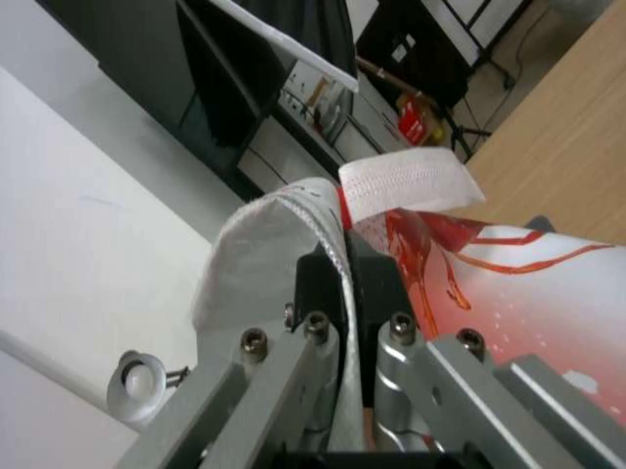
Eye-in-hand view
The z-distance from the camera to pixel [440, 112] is 2.47 metres.
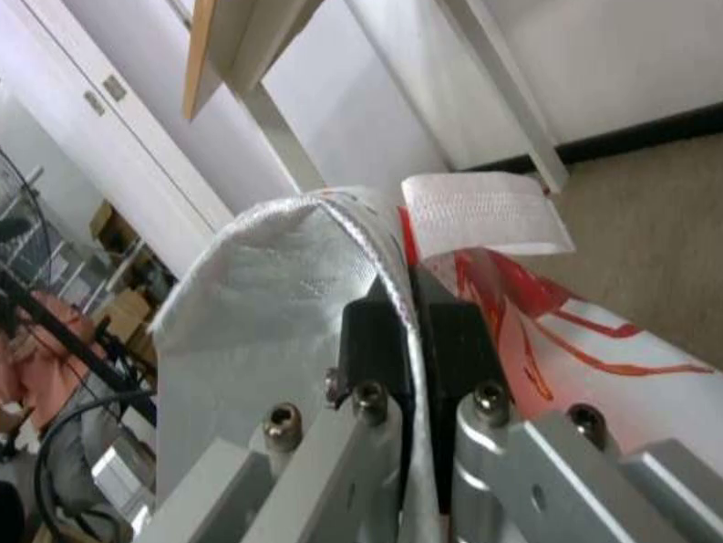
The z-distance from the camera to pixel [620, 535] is 0.06 metres.
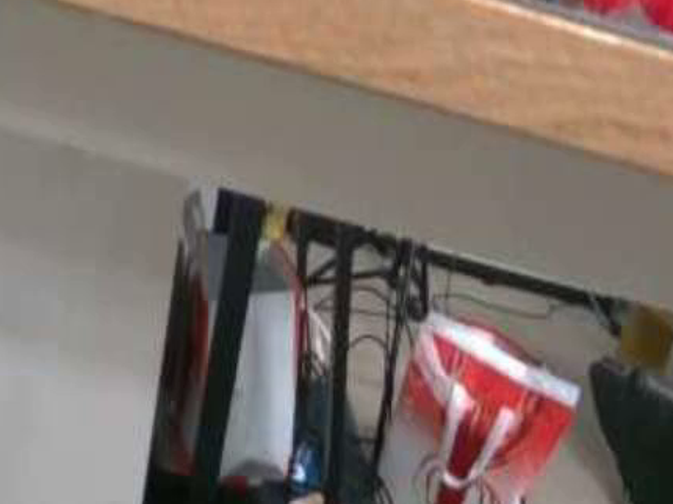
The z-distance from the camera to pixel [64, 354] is 0.86 metres.
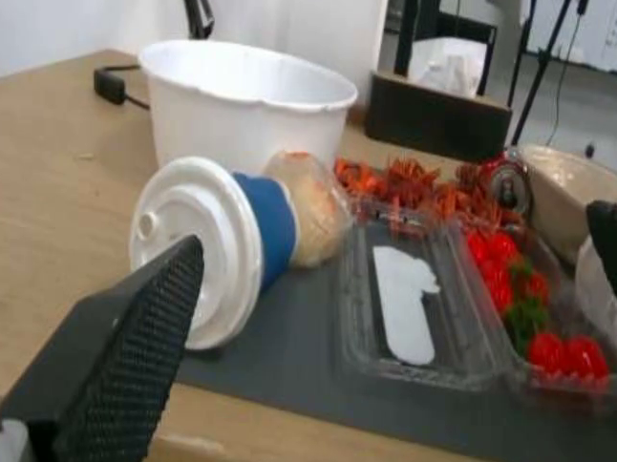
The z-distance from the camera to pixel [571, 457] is 0.27 metres.
